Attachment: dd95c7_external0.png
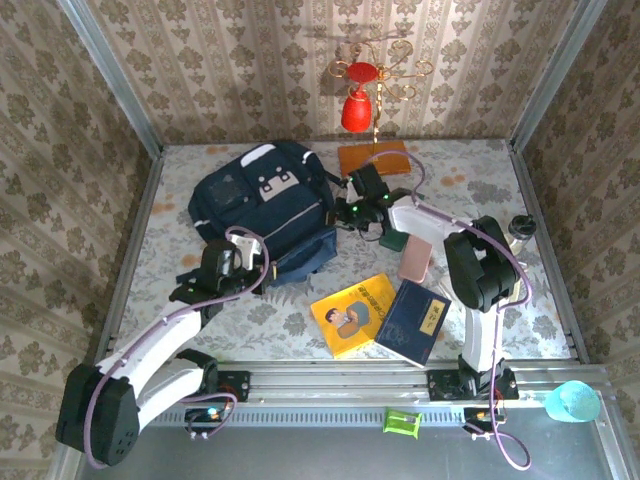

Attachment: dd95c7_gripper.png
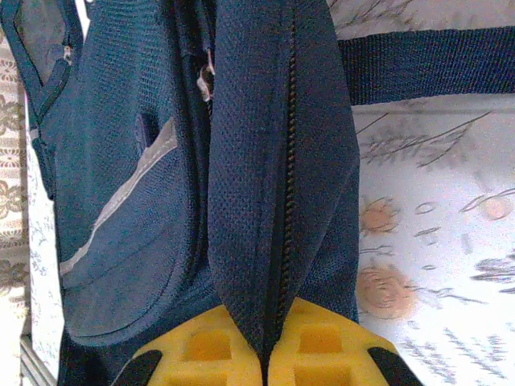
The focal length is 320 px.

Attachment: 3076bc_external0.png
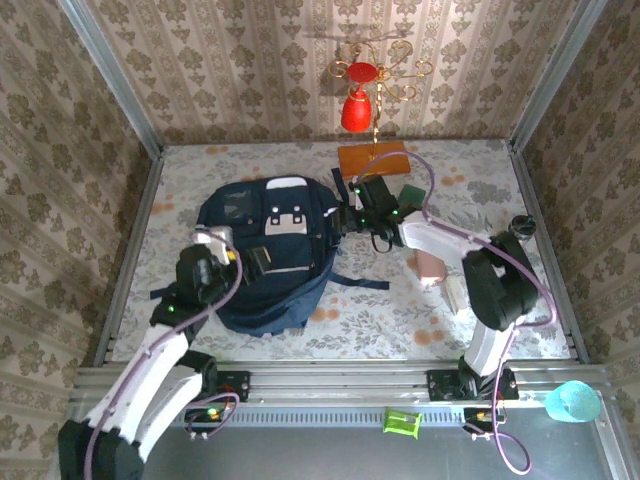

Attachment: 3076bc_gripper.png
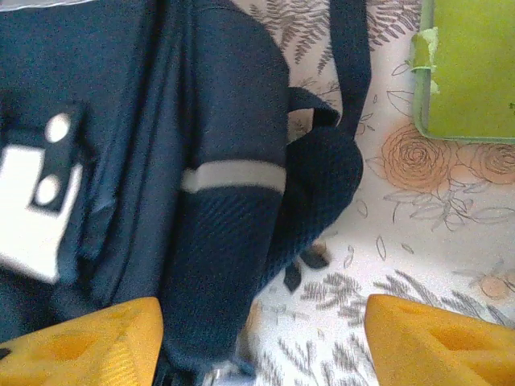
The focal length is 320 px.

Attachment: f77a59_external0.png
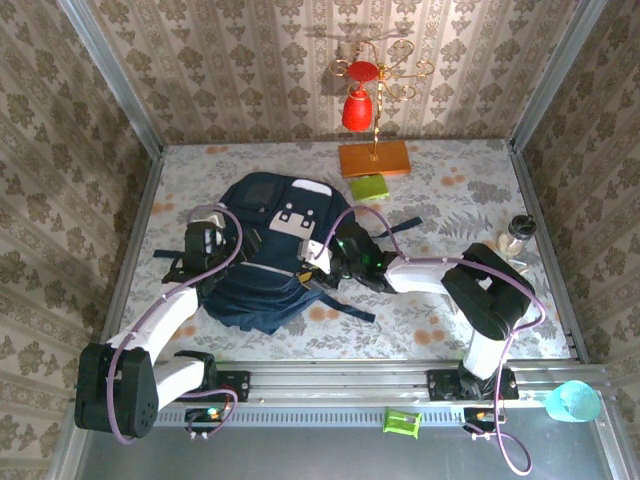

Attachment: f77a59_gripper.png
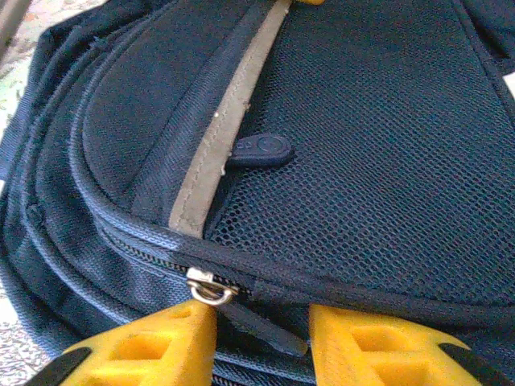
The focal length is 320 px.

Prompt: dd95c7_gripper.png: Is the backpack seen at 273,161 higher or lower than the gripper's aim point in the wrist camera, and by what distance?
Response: 4.8 cm up

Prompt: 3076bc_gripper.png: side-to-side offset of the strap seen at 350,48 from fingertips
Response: 6.0 cm to the right

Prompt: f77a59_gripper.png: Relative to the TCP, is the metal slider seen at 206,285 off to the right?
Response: no

